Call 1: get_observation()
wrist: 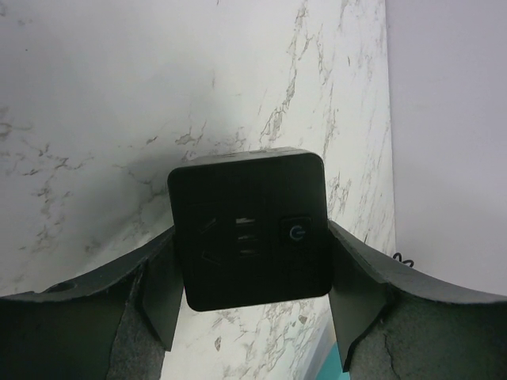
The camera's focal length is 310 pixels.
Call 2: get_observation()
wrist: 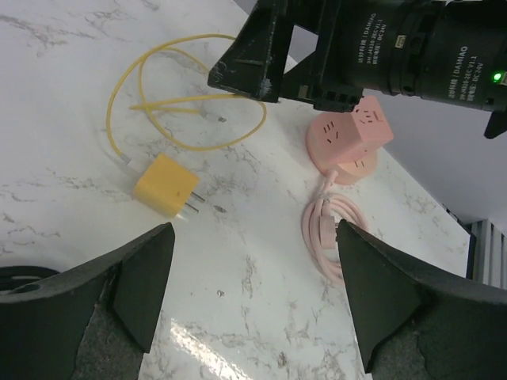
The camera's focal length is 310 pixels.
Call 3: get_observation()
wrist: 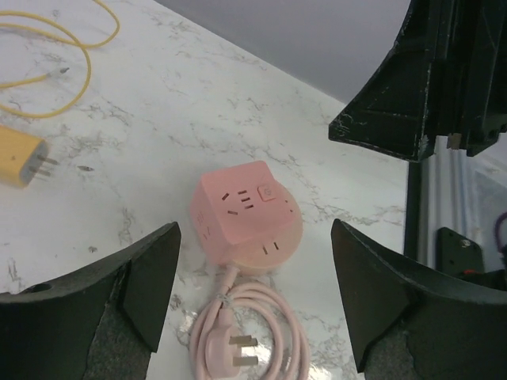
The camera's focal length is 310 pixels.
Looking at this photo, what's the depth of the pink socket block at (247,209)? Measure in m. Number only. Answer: 0.232
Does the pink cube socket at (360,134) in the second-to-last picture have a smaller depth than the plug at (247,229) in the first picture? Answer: no
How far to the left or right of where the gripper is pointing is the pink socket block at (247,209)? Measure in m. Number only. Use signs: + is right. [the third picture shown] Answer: -0.007
